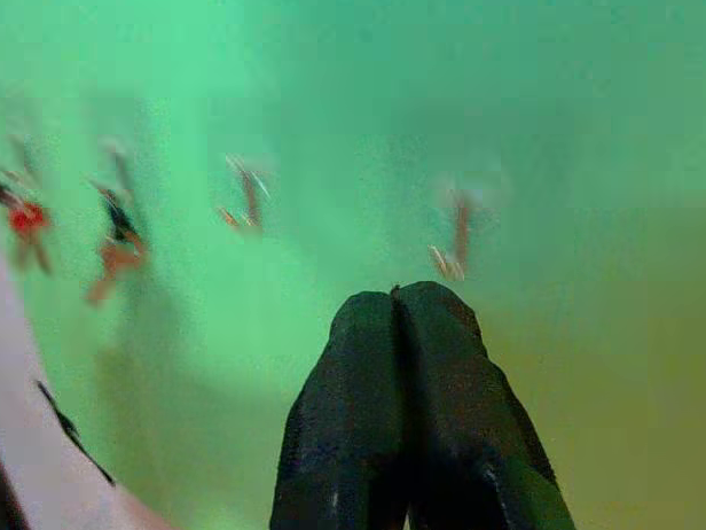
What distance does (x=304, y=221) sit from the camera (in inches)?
6.21

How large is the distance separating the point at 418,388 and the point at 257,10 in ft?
0.415

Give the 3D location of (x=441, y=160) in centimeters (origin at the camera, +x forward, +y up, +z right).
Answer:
(12.0, 2.7, 2.3)

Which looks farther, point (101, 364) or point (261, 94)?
point (101, 364)

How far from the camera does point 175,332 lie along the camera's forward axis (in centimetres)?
23.0

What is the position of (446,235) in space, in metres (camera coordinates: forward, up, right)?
(0.126, 0.008, 0.025)

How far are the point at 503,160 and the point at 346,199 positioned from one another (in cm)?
5.1

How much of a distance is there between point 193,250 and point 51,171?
0.115m

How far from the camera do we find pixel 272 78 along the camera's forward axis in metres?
0.146

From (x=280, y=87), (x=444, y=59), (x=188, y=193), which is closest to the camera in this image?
(x=444, y=59)

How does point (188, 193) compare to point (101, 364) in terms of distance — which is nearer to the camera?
point (188, 193)

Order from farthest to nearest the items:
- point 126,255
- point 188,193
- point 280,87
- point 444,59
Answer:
point 126,255
point 188,193
point 280,87
point 444,59

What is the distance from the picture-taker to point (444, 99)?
115mm

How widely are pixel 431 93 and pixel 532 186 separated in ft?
0.112

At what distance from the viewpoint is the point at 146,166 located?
0.199 metres

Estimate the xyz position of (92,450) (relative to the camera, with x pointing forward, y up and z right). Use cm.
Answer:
(36.7, -14.6, -20.6)

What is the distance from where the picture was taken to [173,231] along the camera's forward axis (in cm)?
20.3

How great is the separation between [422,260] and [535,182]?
0.039 m

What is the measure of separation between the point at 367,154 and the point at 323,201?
0.078 feet

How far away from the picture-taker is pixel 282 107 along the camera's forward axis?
5.81 inches

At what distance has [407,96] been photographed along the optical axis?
12.1 cm

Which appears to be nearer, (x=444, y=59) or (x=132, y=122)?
(x=444, y=59)

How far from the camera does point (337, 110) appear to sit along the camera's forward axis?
136 millimetres
